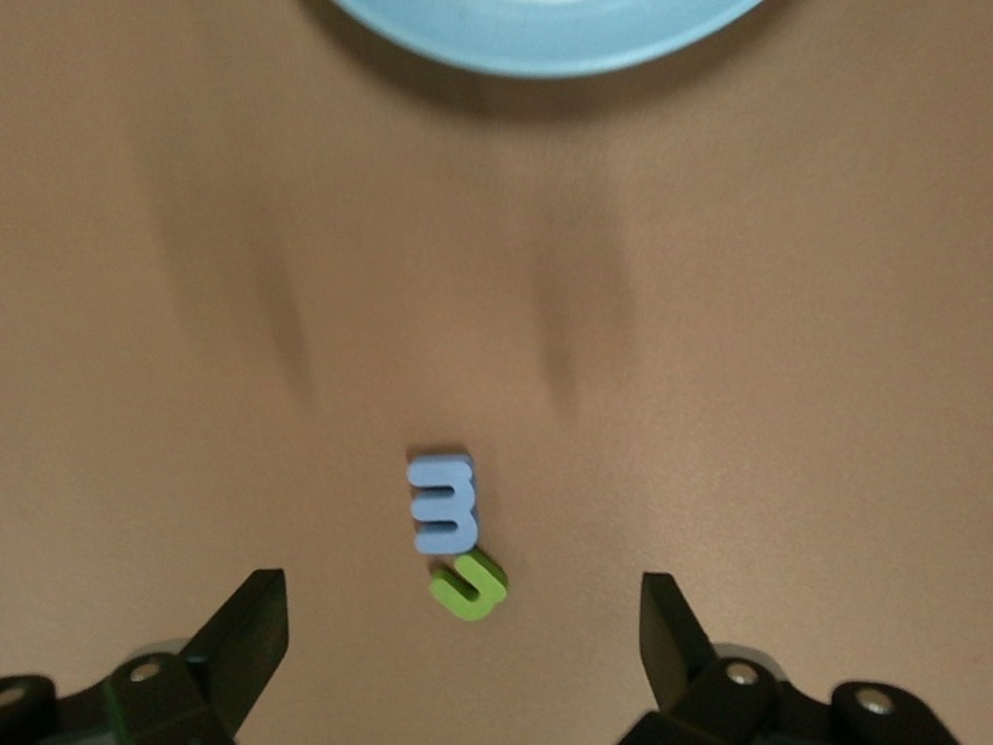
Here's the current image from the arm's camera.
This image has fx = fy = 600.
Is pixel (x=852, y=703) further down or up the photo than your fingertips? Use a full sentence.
Pixel (x=852, y=703) is further down in the photo.

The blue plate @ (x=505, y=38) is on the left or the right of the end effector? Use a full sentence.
The blue plate @ (x=505, y=38) is positioned to the gripper's right.

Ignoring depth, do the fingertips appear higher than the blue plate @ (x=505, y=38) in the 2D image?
No.

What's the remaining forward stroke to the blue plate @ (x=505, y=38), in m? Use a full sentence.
To be level with the blue plate @ (x=505, y=38), the gripper must still advance 0.026 m.

